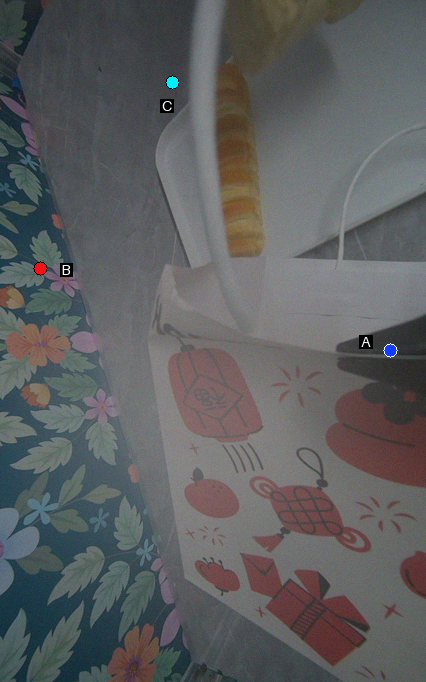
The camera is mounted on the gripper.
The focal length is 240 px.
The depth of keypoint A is 7 centimetres.
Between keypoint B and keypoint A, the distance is 51 centimetres.
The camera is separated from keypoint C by 30 centimetres.
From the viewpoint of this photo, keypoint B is 42 centimetres away.
